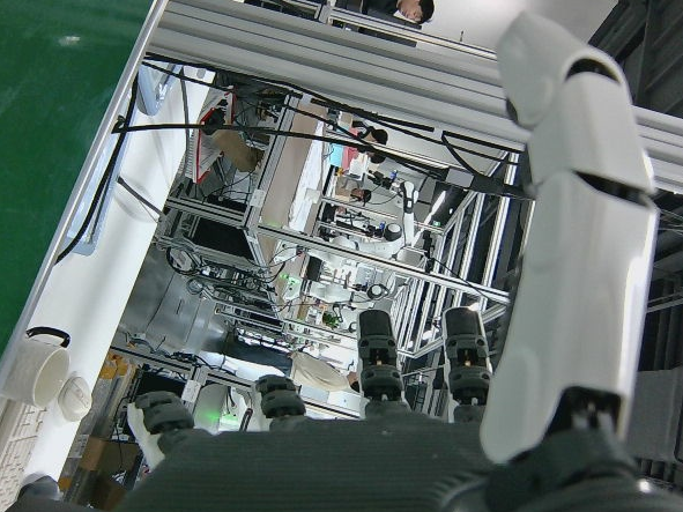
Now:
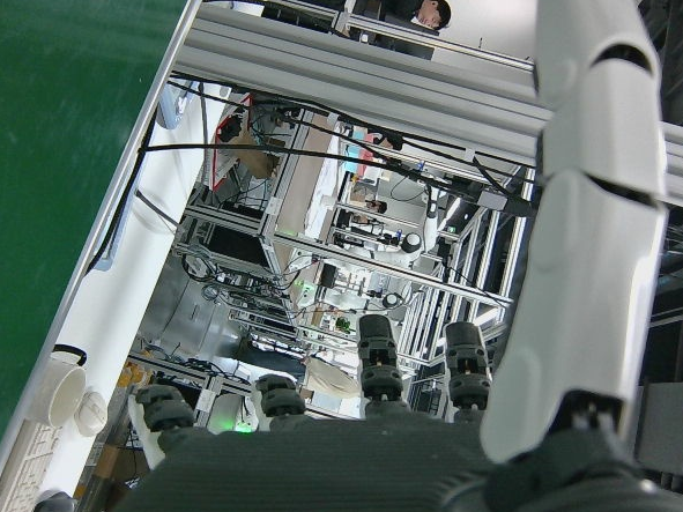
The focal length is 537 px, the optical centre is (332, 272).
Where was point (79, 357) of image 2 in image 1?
[62, 339]
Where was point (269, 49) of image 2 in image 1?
[244, 31]
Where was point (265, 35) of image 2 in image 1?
[245, 20]
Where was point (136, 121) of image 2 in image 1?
[114, 93]
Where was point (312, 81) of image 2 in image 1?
[286, 62]
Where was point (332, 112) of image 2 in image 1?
[305, 92]
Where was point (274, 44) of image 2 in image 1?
[249, 26]
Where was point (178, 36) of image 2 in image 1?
[153, 13]
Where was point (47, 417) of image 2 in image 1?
[32, 398]
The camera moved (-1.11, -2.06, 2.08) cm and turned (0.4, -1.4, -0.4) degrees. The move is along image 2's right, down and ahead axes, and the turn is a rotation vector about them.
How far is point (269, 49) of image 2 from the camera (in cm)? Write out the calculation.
In image 1: (244, 31)
Lens distortion: small
Corrected for the turn = (244, 31) rotated by (-0.4, 1.4, 0.4) degrees = (259, 36)
Disparity in y = 36 − 49 = -13 px
Pixels from centre = 36 − 272 = -236 px
Depth = (focal length × move down − pixels from centre × move ahead) / disparity = (537 × (-2.06) − (-236) × 2.08) / (-13) = (-1106.22 − (-490.88)) / (-13) = -615.34 / (-13) = 47.3 cm
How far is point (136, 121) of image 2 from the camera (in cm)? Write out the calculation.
In image 1: (114, 93)
Lens distortion: small
Corrected for the turn = (114, 93) rotated by (-0.4, 1.4, 0.4) degrees = (131, 97)
Disparity in y = 97 − 121 = -24 px
Pixels from centre = 97 − 272 = -175 px
Depth = (focal length × move down − pixels from centre × move ahead) / disparity = (537 × (-2.06) − (-175) × 2.08) / (-24) = (-1106.22 − (-364)) / (-24) = -742.22 / (-24) = 30.9 cm
